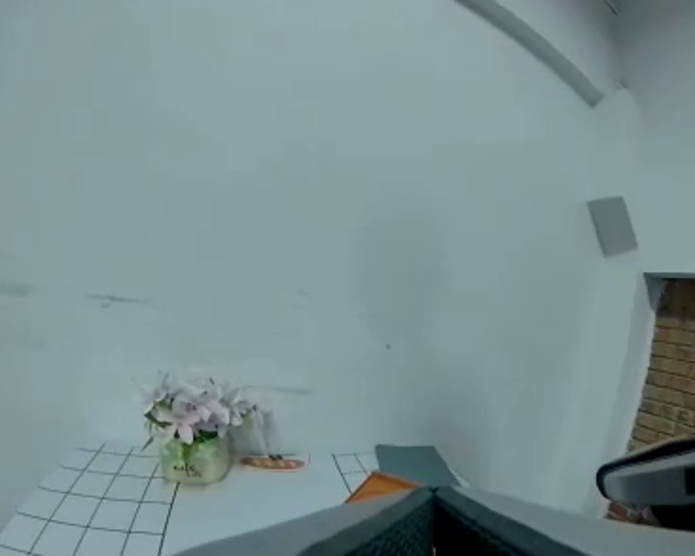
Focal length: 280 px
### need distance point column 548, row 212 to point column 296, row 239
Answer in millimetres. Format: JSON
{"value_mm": 758}

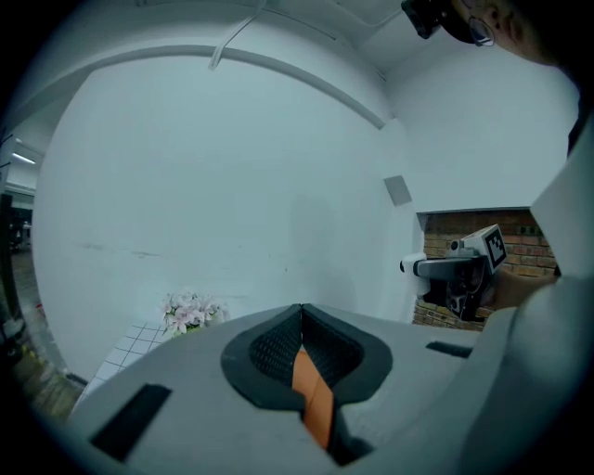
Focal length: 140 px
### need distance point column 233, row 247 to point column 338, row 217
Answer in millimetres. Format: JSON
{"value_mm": 520}

